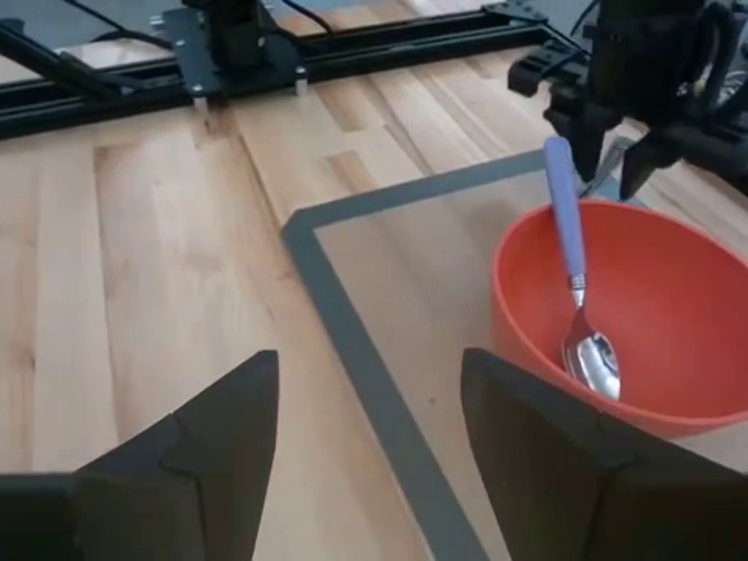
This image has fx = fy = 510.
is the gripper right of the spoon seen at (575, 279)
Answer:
no
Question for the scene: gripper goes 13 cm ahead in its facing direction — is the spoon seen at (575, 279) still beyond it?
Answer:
yes
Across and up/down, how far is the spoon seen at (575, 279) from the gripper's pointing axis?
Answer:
13.5 cm right, 4.6 cm down
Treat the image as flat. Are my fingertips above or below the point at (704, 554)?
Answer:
above
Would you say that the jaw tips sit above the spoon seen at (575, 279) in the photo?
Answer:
no
